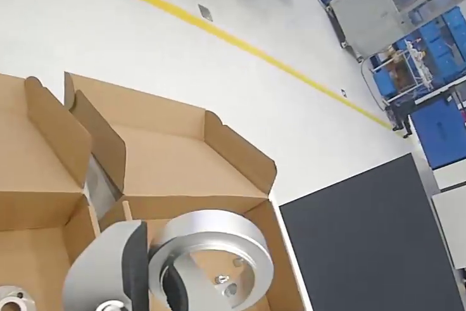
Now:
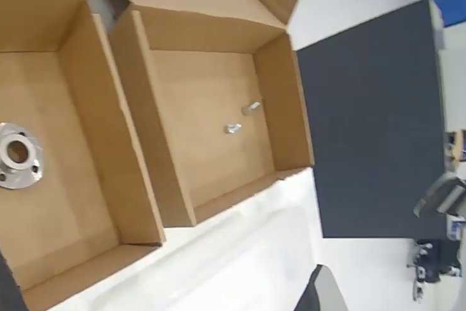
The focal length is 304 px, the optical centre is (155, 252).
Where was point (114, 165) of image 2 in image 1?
out of view
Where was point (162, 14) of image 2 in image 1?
[150, 199]
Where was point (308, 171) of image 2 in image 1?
out of view
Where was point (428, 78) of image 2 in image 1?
[424, 221]
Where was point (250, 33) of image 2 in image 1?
[235, 202]
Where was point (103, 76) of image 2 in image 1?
hidden
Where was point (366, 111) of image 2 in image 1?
[370, 250]
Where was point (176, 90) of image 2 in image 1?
hidden
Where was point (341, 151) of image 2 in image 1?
[352, 287]
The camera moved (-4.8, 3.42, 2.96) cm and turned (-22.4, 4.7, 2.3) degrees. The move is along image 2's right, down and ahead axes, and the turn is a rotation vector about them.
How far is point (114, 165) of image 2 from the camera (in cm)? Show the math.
In image 1: out of view, so can't triangulate
Depth by eye ≈ 29.6 cm
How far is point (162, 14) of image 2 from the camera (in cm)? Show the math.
In image 1: (150, 199)
Lens distortion: too large to triangulate
Depth by eye ≈ 29.9 cm
